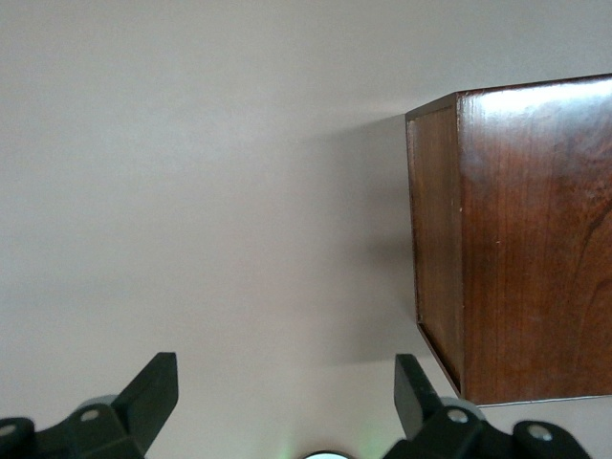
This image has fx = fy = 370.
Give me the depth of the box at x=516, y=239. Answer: 37.5 cm.
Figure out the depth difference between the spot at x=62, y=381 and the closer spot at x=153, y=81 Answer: 10.8 cm.
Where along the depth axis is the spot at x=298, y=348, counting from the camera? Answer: 64.0 cm.
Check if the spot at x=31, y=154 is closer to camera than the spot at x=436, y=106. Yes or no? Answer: No.
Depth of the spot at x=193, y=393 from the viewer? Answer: 66.3 cm.
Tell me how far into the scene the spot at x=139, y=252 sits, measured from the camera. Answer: 61.0 cm.
